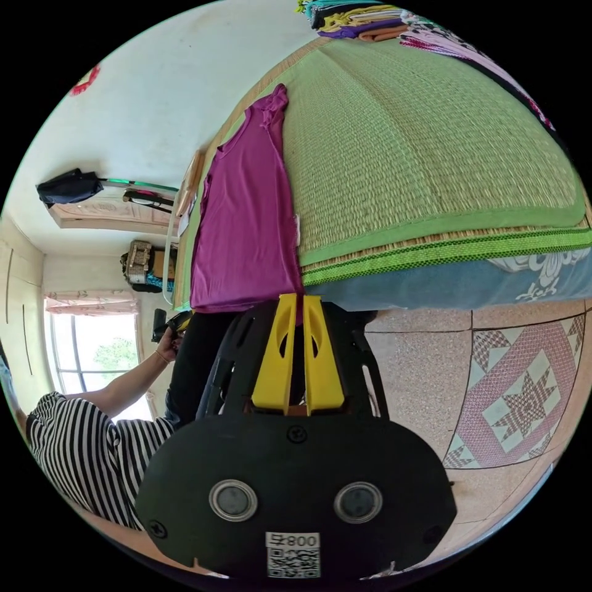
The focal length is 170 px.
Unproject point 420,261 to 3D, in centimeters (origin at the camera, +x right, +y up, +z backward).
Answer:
(9.5, 3.0, -11.4)

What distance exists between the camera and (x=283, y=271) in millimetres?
217

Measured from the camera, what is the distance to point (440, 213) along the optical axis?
0.10m

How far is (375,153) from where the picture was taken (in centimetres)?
13.4

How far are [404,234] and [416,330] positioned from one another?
2.183ft

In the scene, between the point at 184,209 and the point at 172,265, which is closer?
the point at 184,209

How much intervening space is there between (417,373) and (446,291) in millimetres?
674

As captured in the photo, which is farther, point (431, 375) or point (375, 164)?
point (431, 375)

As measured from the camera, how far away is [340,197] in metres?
0.17

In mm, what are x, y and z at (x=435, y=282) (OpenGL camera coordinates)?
(120, 15, -123)

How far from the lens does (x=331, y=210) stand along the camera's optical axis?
17.6 centimetres

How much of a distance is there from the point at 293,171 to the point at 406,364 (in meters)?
0.79

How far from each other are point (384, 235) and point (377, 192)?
0.155ft

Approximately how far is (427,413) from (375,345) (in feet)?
1.34

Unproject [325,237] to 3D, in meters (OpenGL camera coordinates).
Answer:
(0.029, 0.069, -0.180)

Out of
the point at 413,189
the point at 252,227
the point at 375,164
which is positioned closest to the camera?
the point at 413,189

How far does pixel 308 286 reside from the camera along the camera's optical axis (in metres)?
0.21

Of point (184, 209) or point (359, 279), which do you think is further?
point (184, 209)

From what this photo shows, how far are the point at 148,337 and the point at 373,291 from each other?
389.6 cm

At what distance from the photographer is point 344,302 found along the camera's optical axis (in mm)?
210

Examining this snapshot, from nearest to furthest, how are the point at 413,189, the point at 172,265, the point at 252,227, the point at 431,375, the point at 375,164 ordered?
the point at 413,189, the point at 375,164, the point at 252,227, the point at 431,375, the point at 172,265

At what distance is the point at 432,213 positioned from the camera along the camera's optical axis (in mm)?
100

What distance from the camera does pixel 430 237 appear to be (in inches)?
4.16
